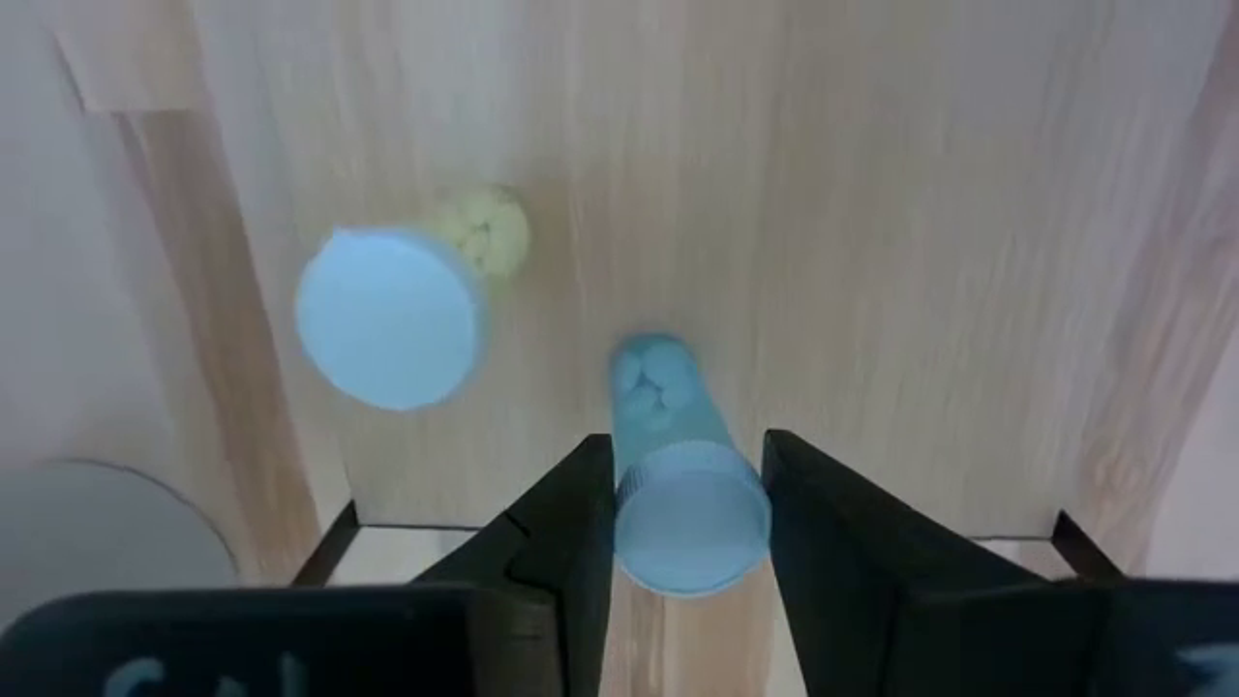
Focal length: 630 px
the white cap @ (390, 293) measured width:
2.6 cm.
